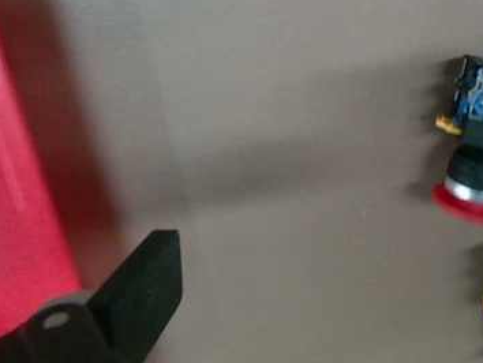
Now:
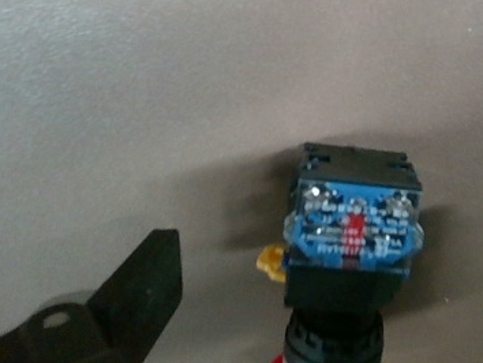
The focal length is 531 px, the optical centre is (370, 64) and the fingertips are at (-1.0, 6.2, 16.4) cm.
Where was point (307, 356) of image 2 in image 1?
[468, 173]
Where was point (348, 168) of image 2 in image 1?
out of view
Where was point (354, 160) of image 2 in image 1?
out of view
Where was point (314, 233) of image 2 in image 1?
out of view
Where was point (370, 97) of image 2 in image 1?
out of view
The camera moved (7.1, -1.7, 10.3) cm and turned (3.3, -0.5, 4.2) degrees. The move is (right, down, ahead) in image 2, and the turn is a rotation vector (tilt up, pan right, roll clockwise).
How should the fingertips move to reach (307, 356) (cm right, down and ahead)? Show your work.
In image 1: (468, 173)
Lens distortion: small
Corrected for the turn = (468, 173) rotated by (-3.3, 0.5, -4.2) degrees = (483, 198)
Parallax in x = 483 - 307 = 176 px
Pixels from centre = 483 - 370 = 113 px
Depth = (focal length × move right - pixels from centre × move ahead) / parallax = (531 × 7.1 - 113 × 10.3) / 176 = (3770.1 - 1163.9) / 176 = 2606.2 / 176 = 14.8 cm
Right of the camera = (x - centre x) × depth / focal length = (307 - 370) × 14.8 / 531 = -1.8 cm
Down from the camera = (y - centre y) × depth / focal length = (356 - 64) × 14.8 / 531 = 8.1 cm
From the fingertips = (right, down, depth) - fingertips = (-1.8, 8.1, 14.8) - (-1.0, 6.2, 16.4) = (-0.8, 1.9, -1.6) cm
Between the fingers? no
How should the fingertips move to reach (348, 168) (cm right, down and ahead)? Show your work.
In image 1: out of view, so can't triangulate
Estimated depth ≈ 14.7 cm
Right of the camera = (x - centre x) × depth / focal length = (348 - 370) × 14.7 / 531 = -0.6 cm
Down from the camera = (y - centre y) × depth / focal length = (168 - 64) × 14.7 / 531 = 2.9 cm
From the fingertips = (right, down, depth) - fingertips = (-0.6, 2.9, 14.7) - (-1.0, 6.2, 16.4) = (0.4, -3.3, -1.7) cm
Between the fingers? no
